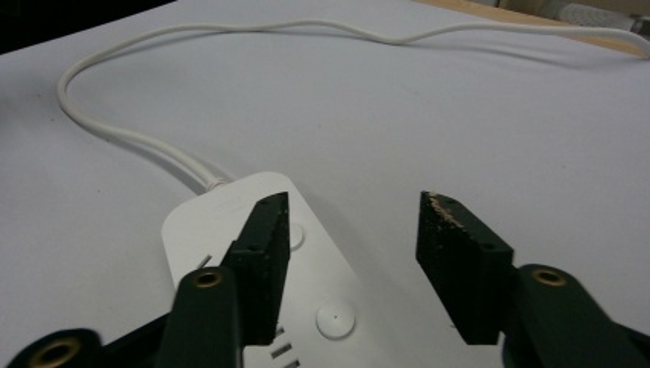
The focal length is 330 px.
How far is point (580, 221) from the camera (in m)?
0.185
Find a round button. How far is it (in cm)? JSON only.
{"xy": [334, 315], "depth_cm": 12.5}
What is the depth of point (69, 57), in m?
0.362
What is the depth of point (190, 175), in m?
0.226
